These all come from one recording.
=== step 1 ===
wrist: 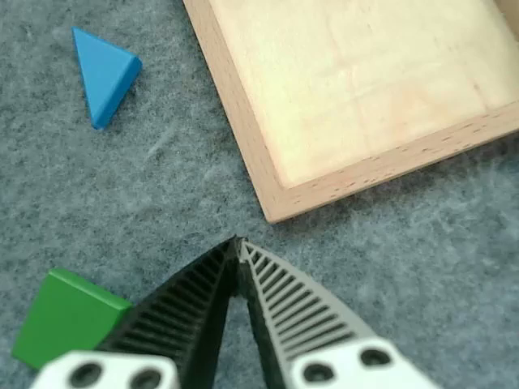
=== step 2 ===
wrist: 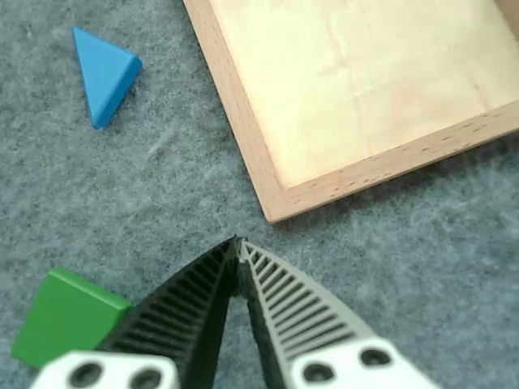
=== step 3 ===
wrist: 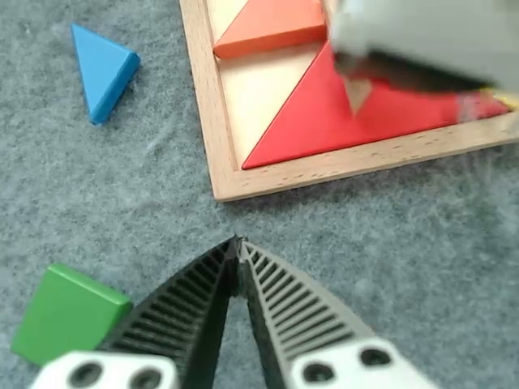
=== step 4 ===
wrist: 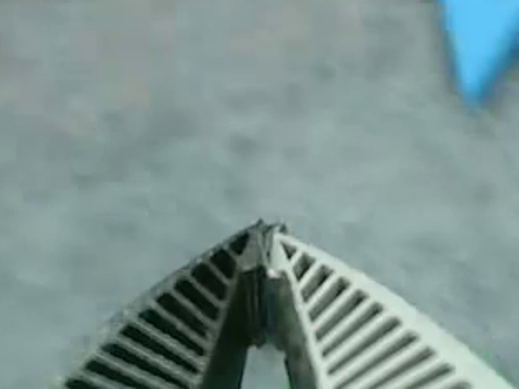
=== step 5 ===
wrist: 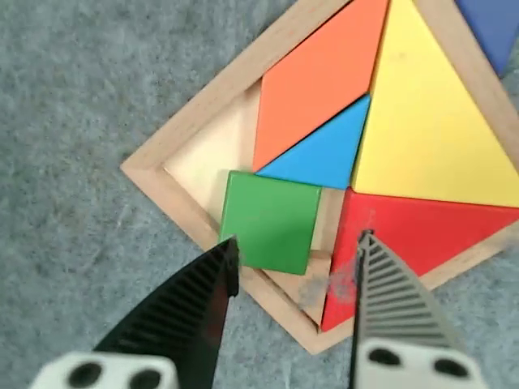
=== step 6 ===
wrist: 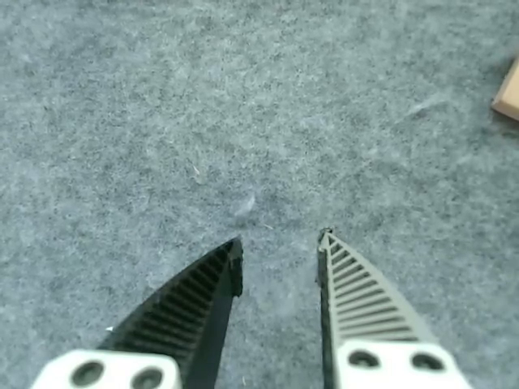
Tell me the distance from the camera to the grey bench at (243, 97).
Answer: 15.8 centimeters
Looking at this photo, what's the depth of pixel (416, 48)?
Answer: 14.8 centimeters
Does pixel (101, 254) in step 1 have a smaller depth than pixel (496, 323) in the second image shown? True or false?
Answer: false
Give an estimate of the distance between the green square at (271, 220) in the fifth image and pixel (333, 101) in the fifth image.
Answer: 4.9 centimeters
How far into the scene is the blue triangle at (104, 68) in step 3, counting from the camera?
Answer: 15.0 centimeters
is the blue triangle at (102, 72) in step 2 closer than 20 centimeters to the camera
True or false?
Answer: true
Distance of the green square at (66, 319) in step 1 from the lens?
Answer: 13.2 centimeters
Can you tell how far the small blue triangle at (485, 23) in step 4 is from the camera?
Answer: 19.8 centimeters
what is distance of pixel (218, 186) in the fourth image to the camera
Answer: 24.1 centimeters
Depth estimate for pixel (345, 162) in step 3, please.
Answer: 13.0 centimeters
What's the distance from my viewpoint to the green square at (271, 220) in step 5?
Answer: 14.1 centimeters
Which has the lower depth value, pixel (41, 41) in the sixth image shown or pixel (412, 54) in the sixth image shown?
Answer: pixel (412, 54) in the sixth image shown
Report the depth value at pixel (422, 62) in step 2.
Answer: 13.7 centimeters
